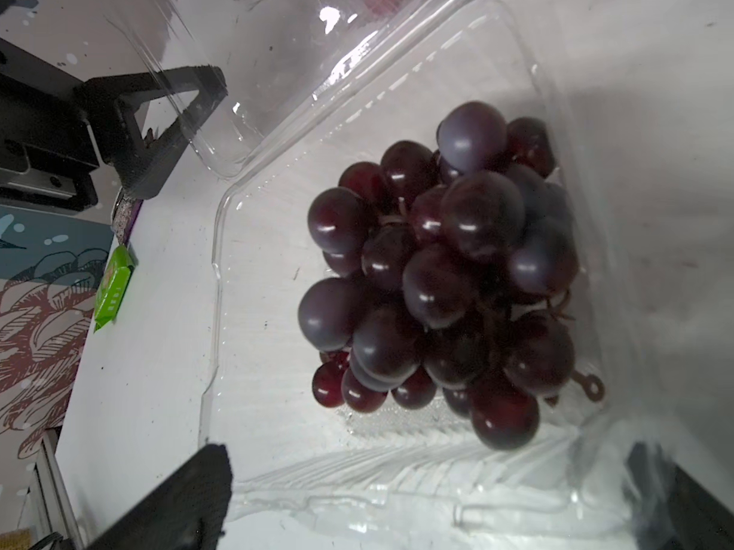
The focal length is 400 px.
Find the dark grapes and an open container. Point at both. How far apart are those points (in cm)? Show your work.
Dark grapes: at (440, 277), depth ≈ 10.3 cm
Open container: at (226, 275), depth ≈ 30.4 cm
Difference in the image plane ≈ 15.6 cm
Depth difference = 30.4 - 10.3 = 20.1 cm
Distance = sqrt(difference in the image plane^2 + depth difference^2) = sqrt(15.6^2 + 20.1^2) = 25.4 cm
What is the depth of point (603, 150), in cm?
13.9
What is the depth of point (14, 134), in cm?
17.9
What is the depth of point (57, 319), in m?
0.555
